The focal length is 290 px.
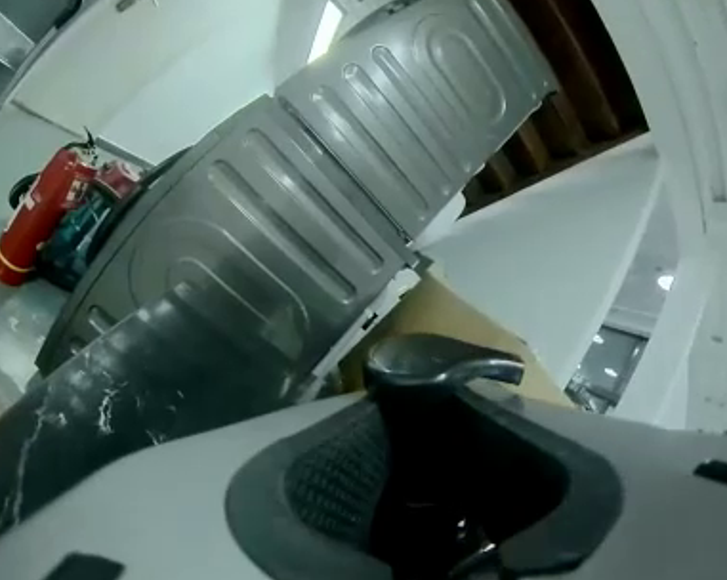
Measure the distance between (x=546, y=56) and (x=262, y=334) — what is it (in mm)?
1963

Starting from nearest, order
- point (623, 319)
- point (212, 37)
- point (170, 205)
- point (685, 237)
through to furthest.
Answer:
point (170, 205) < point (685, 237) < point (212, 37) < point (623, 319)

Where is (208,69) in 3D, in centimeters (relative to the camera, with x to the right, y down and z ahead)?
(-159.7, -204.5, 221.6)

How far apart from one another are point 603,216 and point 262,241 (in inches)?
64.34

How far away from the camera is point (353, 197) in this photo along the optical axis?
2.019 ft

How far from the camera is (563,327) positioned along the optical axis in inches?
41.46

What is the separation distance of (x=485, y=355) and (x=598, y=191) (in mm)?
1913

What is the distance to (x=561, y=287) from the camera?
1.18 metres

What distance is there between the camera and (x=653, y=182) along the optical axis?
3.300ft

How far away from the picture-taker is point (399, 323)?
2.903 ft

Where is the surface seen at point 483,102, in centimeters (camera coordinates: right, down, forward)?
(32.4, -52.8, 65.5)

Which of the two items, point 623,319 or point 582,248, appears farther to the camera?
point 623,319

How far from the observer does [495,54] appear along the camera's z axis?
62.6 cm

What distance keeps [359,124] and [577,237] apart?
1350 mm

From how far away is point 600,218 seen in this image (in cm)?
119.7

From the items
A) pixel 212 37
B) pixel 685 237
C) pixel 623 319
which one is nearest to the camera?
pixel 685 237

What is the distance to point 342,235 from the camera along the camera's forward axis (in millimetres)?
629

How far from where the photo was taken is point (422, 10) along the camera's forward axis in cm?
54.2

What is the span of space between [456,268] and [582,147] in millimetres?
1189

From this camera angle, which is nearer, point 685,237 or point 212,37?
point 685,237

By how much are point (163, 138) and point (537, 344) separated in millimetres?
3751

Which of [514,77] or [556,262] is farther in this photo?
[556,262]

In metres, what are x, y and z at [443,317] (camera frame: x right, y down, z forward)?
(0.210, 0.077, 0.746)
